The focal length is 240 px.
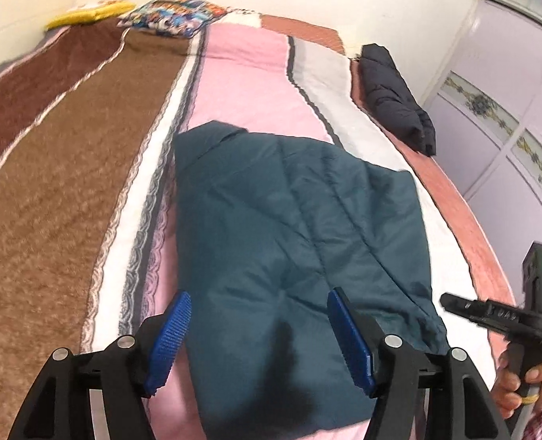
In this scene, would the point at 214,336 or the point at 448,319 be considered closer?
the point at 214,336

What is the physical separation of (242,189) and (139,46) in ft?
3.16

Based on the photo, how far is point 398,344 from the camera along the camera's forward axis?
0.07m

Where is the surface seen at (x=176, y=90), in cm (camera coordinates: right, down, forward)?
(-22.5, -31.9, 50.8)

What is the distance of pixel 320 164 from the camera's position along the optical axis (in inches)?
8.10

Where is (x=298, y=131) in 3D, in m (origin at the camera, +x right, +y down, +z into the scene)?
(0.065, -0.208, 0.548)

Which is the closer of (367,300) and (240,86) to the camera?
(367,300)

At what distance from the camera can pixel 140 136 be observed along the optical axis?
0.36 m

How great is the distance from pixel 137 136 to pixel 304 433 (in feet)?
1.46

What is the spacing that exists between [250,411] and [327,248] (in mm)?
119

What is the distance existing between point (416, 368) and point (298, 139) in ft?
0.68

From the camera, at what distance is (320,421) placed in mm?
112

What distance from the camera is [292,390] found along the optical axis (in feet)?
0.39

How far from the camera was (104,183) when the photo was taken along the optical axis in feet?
0.90

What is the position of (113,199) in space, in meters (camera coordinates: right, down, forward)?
(-0.197, -0.029, 0.265)

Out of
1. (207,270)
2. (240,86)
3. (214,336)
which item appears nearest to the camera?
(214,336)

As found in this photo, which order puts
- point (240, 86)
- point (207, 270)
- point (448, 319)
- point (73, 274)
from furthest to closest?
point (240, 86) > point (448, 319) > point (73, 274) > point (207, 270)

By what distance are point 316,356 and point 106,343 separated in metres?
0.18

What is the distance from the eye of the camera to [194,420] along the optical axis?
0.15 meters

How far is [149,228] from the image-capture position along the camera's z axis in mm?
260

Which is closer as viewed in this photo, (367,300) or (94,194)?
(367,300)

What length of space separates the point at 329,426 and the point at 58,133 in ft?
1.77

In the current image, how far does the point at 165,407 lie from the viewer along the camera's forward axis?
152 millimetres
